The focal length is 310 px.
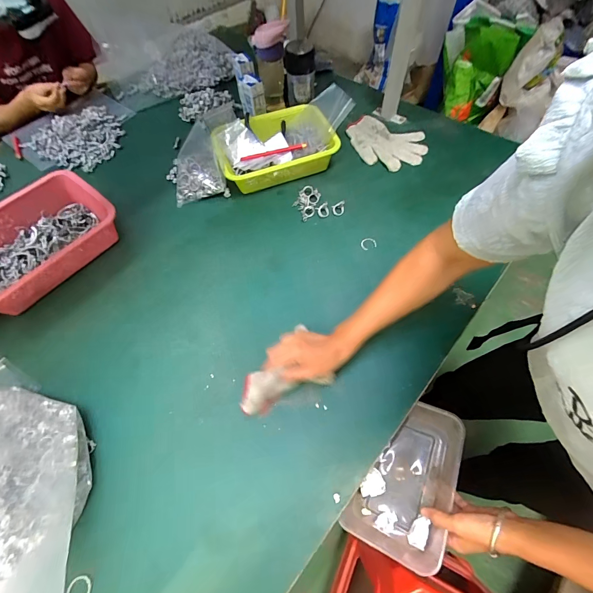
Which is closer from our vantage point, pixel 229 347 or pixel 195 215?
pixel 229 347

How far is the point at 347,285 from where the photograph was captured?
0.594m

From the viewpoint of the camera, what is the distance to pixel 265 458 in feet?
1.498

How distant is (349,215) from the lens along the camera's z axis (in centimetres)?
67.2

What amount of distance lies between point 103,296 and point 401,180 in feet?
2.302

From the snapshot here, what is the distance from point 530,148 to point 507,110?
4.943ft

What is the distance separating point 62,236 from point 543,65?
1707mm

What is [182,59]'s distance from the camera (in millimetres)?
1045

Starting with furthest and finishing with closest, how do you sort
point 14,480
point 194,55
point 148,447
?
point 194,55 > point 148,447 > point 14,480

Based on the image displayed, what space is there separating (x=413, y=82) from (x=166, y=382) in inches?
78.22

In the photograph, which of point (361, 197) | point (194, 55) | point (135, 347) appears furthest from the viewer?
point (194, 55)

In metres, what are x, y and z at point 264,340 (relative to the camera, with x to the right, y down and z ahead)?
(-0.058, 0.081, 0.560)

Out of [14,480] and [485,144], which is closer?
[14,480]

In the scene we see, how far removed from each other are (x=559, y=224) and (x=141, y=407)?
579 millimetres

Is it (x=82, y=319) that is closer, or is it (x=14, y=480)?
(x=14, y=480)

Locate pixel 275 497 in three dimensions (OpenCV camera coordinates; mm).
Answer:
(-30, 285, 436)

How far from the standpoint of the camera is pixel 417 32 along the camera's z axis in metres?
0.667

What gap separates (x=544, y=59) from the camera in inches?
45.78

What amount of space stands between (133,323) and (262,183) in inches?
16.13

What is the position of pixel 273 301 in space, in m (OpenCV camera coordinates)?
(-0.045, 0.009, 0.590)

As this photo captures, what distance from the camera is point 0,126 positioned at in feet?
3.440

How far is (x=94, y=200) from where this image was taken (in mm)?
658

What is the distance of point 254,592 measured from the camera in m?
0.391
